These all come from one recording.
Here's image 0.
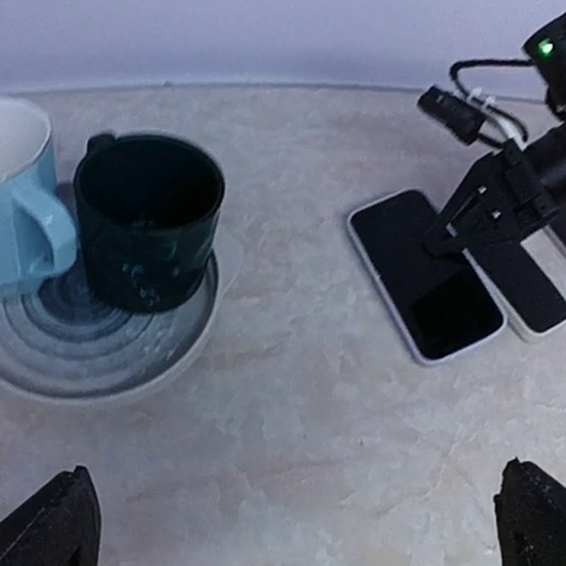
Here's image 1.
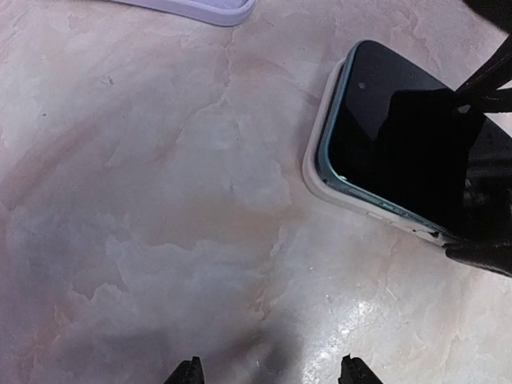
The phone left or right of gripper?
Right
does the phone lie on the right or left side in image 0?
Right
